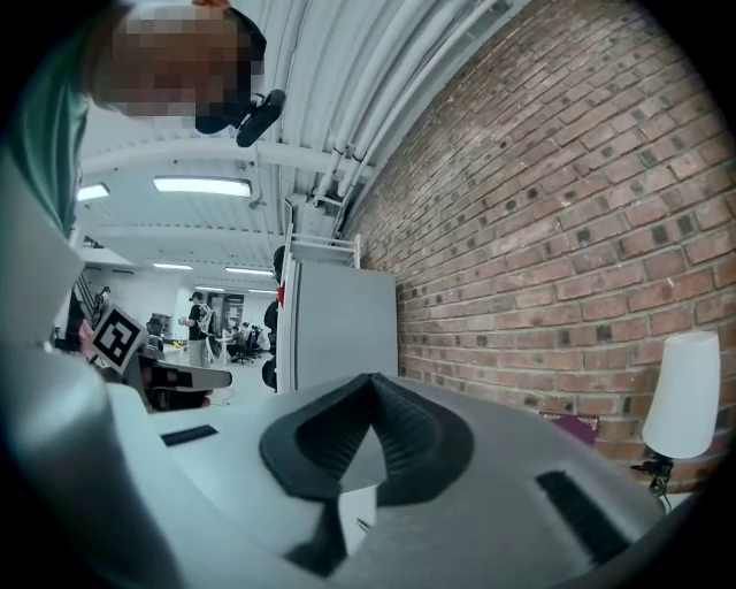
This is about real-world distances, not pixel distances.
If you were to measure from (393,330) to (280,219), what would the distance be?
2.760m

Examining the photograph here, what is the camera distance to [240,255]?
3824 mm

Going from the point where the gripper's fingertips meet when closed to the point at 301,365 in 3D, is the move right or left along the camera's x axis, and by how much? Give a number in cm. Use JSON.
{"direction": "left", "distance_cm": 26.9}

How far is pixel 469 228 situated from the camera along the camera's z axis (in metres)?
0.590

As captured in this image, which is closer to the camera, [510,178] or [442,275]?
[510,178]

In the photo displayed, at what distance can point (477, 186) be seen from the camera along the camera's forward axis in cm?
54.4

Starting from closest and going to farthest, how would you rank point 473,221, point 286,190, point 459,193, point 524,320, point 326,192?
point 524,320 < point 473,221 < point 459,193 < point 326,192 < point 286,190

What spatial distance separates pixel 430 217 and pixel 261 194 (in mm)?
1978

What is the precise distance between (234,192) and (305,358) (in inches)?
73.57

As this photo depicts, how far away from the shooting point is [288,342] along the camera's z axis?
64.2 centimetres

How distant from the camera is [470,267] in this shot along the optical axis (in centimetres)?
58.5

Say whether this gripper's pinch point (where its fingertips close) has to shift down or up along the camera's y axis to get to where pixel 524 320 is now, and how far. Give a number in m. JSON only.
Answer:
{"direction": "down", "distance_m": 0.032}

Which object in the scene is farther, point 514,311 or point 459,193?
point 459,193

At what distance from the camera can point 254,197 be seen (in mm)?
1829

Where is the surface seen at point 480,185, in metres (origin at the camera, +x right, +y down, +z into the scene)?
(0.422, -0.399, 0.535)

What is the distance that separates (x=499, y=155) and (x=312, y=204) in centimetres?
193.2

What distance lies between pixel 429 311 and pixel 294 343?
60.6cm

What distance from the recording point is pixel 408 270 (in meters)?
0.944

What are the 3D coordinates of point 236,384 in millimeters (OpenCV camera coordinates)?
(-2566, 1825, 2635)

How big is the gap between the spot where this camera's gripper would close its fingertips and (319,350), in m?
0.657

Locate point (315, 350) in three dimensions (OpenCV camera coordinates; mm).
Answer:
(-225, 252, 693)

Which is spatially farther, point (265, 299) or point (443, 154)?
point (265, 299)

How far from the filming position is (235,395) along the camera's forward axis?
219.9 centimetres

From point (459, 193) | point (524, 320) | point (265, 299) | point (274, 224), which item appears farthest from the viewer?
point (265, 299)

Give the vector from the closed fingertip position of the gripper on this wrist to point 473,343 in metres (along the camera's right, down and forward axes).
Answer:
(0.377, 0.135, 0.443)

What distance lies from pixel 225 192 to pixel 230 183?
0.500 ft

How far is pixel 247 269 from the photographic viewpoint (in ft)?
13.362
